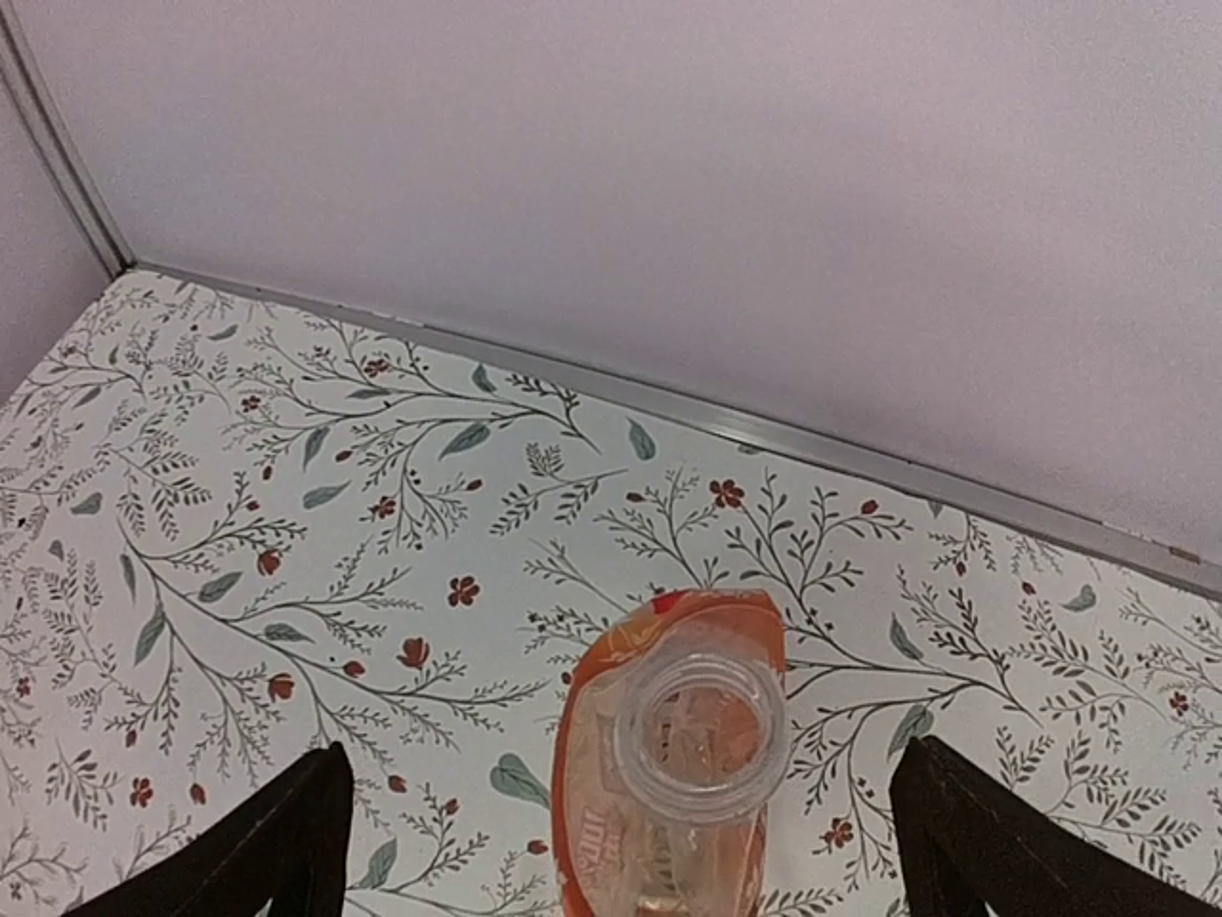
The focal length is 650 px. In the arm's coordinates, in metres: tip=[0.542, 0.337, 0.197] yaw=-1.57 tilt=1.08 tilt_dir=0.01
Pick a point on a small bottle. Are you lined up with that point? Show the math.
Small bottle: at (673, 744)
Where the gripper would land if lowered straight down: (623, 793)
Error right in the picture ≈ 0.009 m
Error up in the picture ≈ 0.007 m
Picture right, in the arm's axes = (cos(yaw), sin(yaw)) = (cos(-1.57), sin(-1.57)) = (0.001, -1.000)
Picture up, in the arm's axes = (-sin(yaw), cos(yaw)) = (1.000, 0.001)
Move = error right * picture right + error up * picture up = 0.009 * (0.001, -1.000) + 0.007 * (1.000, 0.001) = (0.007, -0.009) m
Goal = tip + move = (0.542, 0.337) + (0.007, -0.009) = (0.549, 0.328) m
Distance to move = sqrt(0.007^2 + (-0.009)^2) = 0.011 m
Lined up (within 0.02 m)? 0.011 < 0.02, so yes
